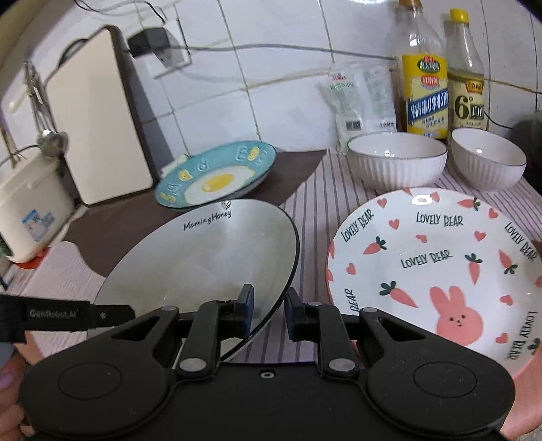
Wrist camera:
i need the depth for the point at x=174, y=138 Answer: 45.6 cm.
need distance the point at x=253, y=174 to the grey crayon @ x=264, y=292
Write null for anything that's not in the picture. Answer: null
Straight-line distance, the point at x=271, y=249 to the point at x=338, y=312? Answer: 10.4 cm.
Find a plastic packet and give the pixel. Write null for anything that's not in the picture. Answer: x=362, y=98
